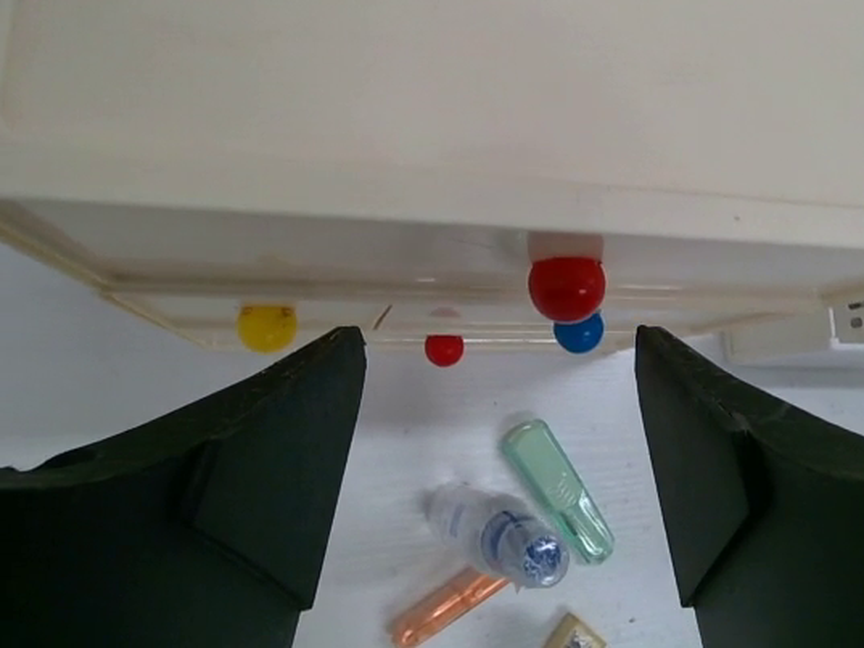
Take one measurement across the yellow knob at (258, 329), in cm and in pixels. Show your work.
Real size ≈ 1.8 cm
Edge pixels: (237, 329), (296, 329)
Size in the image = 296 − 237 = 59 px
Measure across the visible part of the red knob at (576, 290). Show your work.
Real size ≈ 1.8 cm
Edge pixels: (530, 290), (604, 290)
Size in the image = 604 − 530 = 74 px
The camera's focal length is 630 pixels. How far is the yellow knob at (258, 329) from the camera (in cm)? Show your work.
Depth = focal length × real size ÷ size in the image = 630 × 1.8 ÷ 59 = 19.2 cm
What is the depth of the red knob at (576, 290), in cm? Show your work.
Depth = focal length × real size ÷ size in the image = 630 × 1.8 ÷ 74 = 15.3 cm
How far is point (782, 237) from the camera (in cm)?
13.1
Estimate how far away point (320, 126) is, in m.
0.106
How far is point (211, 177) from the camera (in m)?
0.098
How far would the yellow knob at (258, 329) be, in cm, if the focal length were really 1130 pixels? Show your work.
Depth = focal length × real size ÷ size in the image = 1130 × 1.8 ÷ 59 = 34.5 cm
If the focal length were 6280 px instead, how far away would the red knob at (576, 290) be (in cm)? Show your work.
Depth = focal length × real size ÷ size in the image = 6280 × 1.8 ÷ 74 = 152.8 cm
